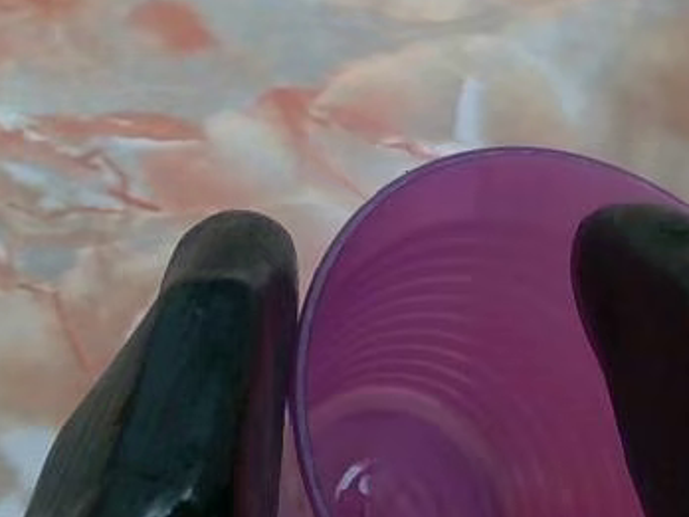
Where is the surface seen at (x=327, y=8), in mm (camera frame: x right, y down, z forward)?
(-5, -75, 237)

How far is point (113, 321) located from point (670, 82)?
0.176 meters

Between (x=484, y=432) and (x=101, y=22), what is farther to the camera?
(x=101, y=22)

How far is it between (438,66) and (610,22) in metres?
0.063

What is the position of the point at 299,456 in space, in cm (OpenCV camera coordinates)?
(-0.5, 2.0, 8.2)

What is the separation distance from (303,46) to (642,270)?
16.2 cm

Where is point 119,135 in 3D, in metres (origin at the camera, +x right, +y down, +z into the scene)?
(-0.057, -0.032, 0.201)

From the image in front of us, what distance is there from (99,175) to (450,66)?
10.4 centimetres

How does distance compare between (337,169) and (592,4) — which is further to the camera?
(592,4)

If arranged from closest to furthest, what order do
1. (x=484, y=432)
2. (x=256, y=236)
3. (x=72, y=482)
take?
1. (x=72, y=482)
2. (x=256, y=236)
3. (x=484, y=432)

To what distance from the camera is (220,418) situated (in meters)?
0.061

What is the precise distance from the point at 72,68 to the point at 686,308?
0.179m

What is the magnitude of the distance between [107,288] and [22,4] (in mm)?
94

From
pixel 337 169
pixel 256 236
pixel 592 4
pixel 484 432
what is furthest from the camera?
pixel 592 4

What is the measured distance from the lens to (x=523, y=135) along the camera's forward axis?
0.223 meters

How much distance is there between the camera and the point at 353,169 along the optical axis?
20.8cm

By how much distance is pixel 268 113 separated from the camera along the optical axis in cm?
21.2

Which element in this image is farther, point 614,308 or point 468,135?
point 468,135

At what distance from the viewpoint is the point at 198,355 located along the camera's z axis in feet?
0.214

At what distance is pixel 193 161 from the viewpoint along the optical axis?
7.90 inches

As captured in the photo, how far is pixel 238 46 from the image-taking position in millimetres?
223

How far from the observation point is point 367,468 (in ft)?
0.533

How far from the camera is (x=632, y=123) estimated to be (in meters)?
0.231
